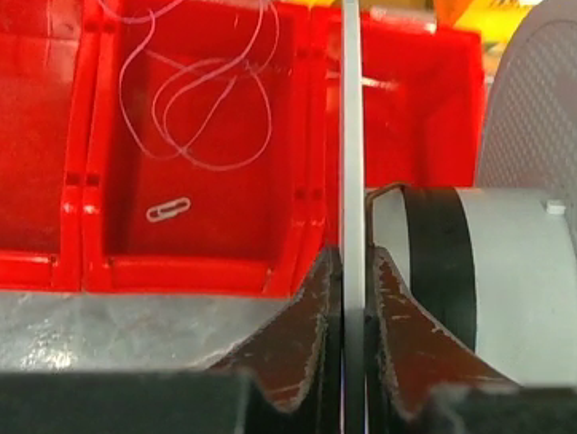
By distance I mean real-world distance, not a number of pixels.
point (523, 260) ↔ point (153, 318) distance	29.6 cm
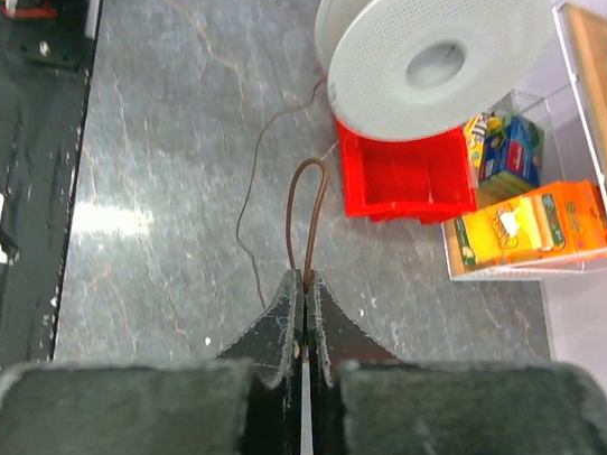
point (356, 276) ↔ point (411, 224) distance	12.7 cm
